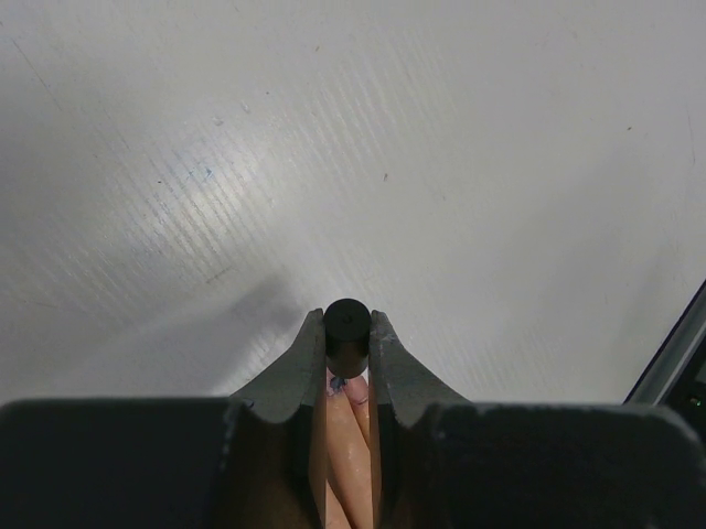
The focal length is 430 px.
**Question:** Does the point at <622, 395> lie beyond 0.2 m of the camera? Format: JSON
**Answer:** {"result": true}

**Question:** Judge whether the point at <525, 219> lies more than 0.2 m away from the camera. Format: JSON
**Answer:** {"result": true}

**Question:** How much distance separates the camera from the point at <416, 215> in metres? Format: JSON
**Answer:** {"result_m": 0.205}

